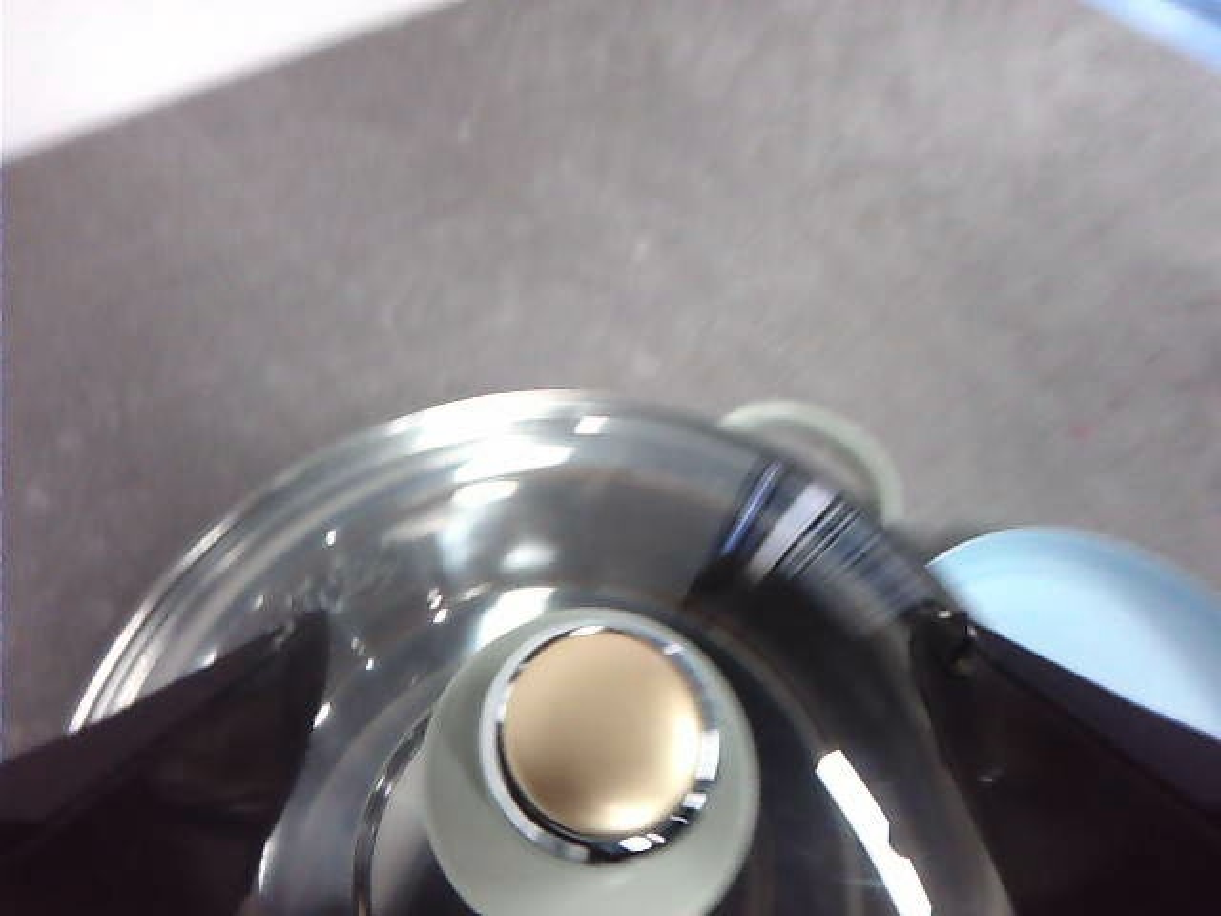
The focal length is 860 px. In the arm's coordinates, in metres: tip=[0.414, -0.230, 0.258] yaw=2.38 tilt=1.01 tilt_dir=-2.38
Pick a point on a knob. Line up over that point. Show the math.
Knob: at (594, 762)
Going straight down, the gripper lands at: (605, 738)
Offset right in the picture ≈ -0.002 m
Offset up in the picture ≈ -0.005 m
Picture right, in the arm's axes = (cos(yaw), sin(yaw)) = (cos(2.38), sin(2.38)) = (-0.724, 0.690)
Picture up, in the arm's axes = (-sin(yaw), cos(yaw)) = (-0.690, -0.724)
Move = offset right × picture right + offset up × picture up = -0.002 × (-0.724, 0.690) + (-0.005) × (-0.690, -0.724) = (0.005, 0.002) m
Goal = tip + move = (0.414, -0.230) + (0.005, 0.002) = (0.419, -0.228) m
Distance to move = √(0.005² + 0.002²) = 0.005 m
Lined up before moving (within 0.02 m)? 0.005 < 0.02, so yes
